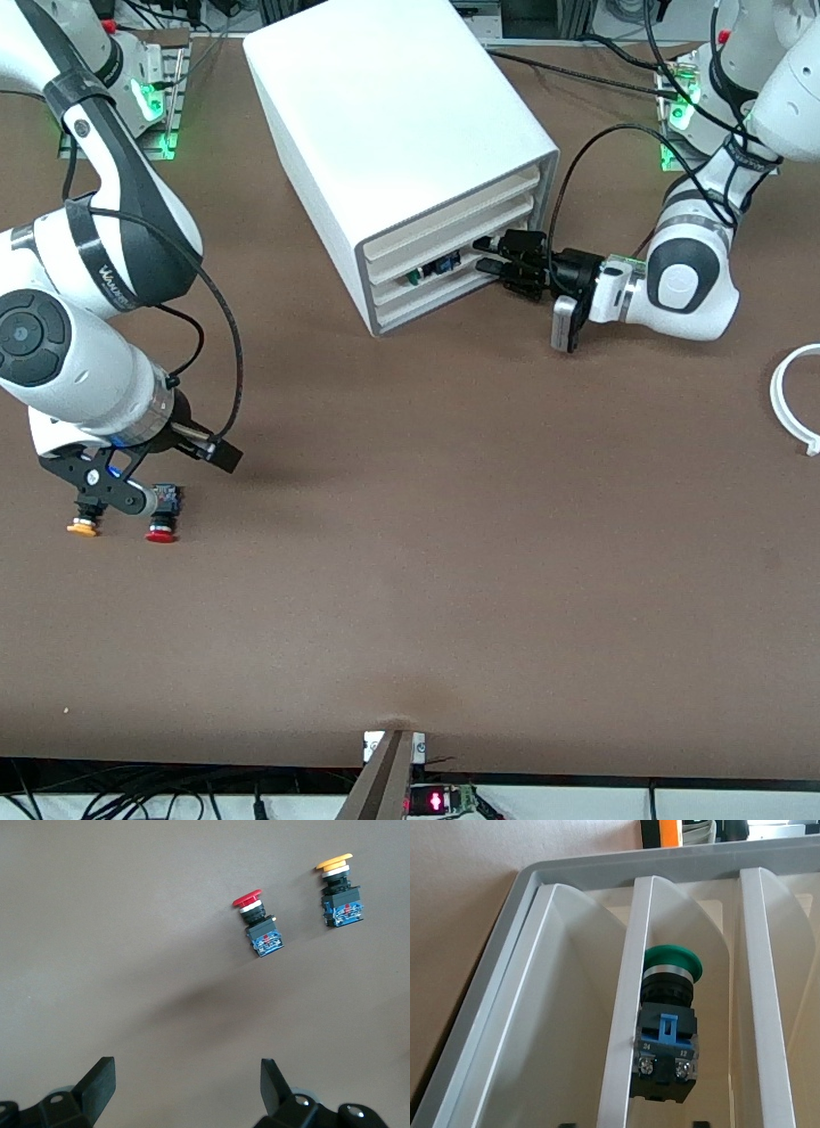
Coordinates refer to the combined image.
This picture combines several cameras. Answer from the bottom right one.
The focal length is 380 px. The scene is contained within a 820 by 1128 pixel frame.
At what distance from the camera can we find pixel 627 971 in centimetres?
19.2

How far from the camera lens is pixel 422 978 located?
18.0 cm

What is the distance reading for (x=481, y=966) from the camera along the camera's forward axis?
0.214 meters

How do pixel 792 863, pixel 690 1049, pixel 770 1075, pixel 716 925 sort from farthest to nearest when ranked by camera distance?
pixel 716 925 → pixel 792 863 → pixel 690 1049 → pixel 770 1075

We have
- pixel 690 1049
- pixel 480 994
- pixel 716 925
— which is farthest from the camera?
pixel 716 925

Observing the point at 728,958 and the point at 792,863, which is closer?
the point at 792,863

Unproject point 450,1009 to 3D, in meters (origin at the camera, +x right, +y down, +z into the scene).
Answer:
(-0.081, 0.018, 0.197)

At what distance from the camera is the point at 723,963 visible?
0.276m

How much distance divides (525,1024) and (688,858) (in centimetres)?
14.2

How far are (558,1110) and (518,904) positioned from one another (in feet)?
0.433

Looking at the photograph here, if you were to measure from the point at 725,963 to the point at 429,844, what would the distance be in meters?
0.195

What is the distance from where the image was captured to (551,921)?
250 mm

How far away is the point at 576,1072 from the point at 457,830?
169mm

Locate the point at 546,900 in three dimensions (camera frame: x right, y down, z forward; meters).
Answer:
(-0.043, -0.046, 0.249)

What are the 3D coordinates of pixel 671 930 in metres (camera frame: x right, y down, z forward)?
(0.039, -0.030, 0.257)

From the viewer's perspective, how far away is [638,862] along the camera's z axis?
0.245 m

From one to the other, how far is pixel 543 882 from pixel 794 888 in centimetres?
16.7

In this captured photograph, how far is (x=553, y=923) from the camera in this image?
0.253m

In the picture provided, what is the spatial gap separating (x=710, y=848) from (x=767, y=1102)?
0.163 meters

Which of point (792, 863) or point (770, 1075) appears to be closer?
point (770, 1075)

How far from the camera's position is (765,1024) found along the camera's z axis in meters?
0.157

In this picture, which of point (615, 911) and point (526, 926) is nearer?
point (526, 926)

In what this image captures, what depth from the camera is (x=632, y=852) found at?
24.8cm
